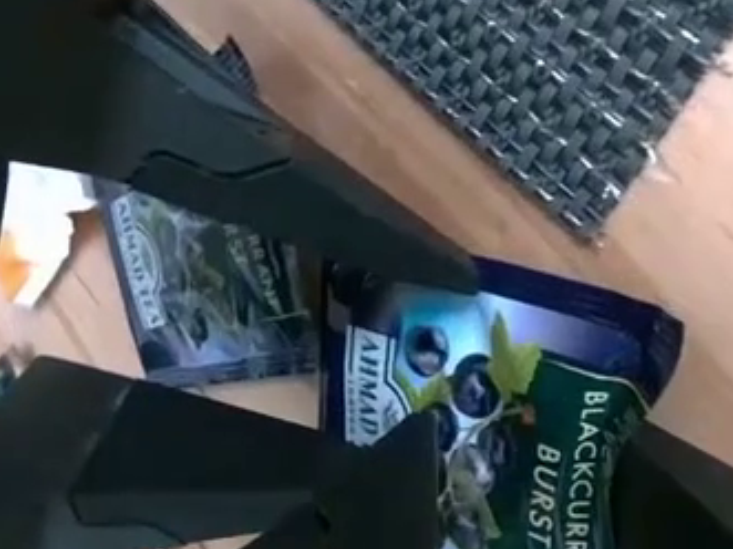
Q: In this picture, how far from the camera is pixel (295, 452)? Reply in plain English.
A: From where the picture was taken, pixel (295, 452) is about 0.125 m away.
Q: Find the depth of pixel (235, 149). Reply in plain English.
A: The z-distance from the camera to pixel (235, 149) is 0.115 m.
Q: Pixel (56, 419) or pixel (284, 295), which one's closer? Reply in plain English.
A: Between pixel (284, 295) and pixel (56, 419), the one closer to the camera is pixel (56, 419).
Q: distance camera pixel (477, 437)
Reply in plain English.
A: Pixel (477, 437) appears at a camera distance of 0.116 m.
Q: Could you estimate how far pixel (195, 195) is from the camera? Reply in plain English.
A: From where the picture was taken, pixel (195, 195) is about 0.119 m away.
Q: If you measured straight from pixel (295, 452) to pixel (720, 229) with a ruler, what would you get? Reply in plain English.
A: Pixel (720, 229) lies at a distance from pixel (295, 452) of about 0.087 m.
